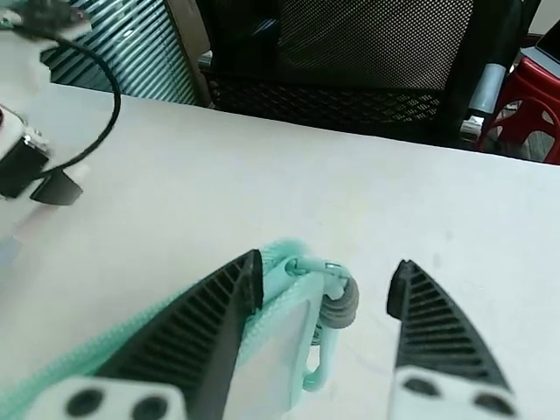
- Looking at this photo, what's the depth of pixel column 272, row 406? (in centimetres)
= 26.0
- How far apart, point to point, are pixel column 217, row 220 and pixel column 272, row 406? (in centimetres)
= 15.2
- In this image, is pixel column 58, row 332 over 70 centimetres away from the camera? Write 1 for yes and 0 for no.
= 0
- Range to pixel column 517, row 192? (in centimetres)
= 34.5
- Can you tell me whether pixel column 148, row 267 or pixel column 248, row 157 is closer to the camera?
= pixel column 148, row 267
- How far does pixel column 58, row 332 sit from pixel column 148, row 267? (in centimetres)
= 7.7
